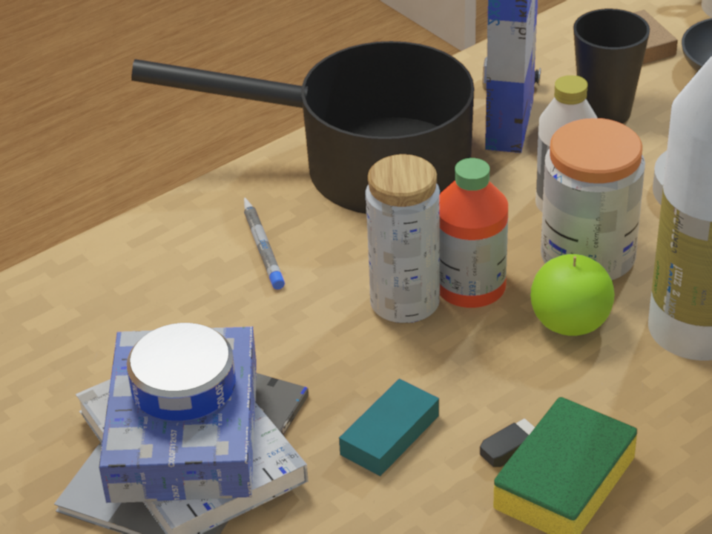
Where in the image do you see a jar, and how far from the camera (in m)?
[593,193], 1.430 m

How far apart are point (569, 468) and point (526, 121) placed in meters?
0.504

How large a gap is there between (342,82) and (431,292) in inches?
12.28

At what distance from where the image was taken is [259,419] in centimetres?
134.3

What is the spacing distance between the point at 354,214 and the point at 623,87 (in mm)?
310

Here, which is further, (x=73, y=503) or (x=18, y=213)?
(x=18, y=213)

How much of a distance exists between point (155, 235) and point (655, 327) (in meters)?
0.489

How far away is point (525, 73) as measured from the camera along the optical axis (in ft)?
5.275

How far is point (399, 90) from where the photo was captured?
1.690m

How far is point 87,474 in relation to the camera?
4.370 ft

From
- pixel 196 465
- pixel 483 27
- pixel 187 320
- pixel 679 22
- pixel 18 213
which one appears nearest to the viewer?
pixel 196 465

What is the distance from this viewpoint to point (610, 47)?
1619 millimetres

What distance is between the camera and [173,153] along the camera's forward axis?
3.251 m

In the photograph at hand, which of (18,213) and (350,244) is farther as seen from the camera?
(18,213)

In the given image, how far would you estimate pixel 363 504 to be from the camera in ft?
4.295

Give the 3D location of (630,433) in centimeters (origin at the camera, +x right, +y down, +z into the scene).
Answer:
(22.1, 13.4, 131.2)

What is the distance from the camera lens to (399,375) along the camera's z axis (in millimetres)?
1421

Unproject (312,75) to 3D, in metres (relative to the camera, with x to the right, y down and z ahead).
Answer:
(-0.043, -0.192, 1.623)

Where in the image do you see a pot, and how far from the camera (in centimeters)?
(360, 105), 169.7 centimeters
